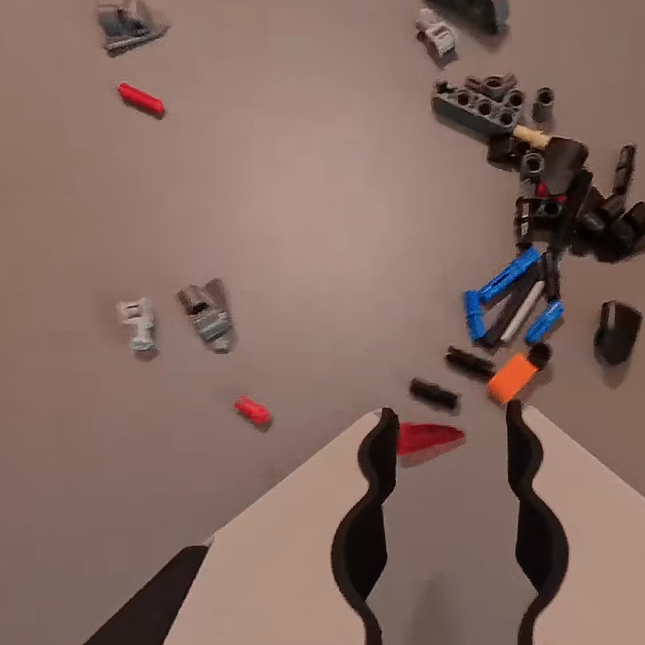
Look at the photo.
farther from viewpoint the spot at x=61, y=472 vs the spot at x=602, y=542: spot at x=61, y=472
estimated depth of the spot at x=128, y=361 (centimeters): 23.2
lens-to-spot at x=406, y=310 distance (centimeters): 22.4
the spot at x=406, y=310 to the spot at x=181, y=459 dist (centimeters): 8.7
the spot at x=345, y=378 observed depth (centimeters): 21.9
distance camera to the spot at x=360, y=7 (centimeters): 27.1
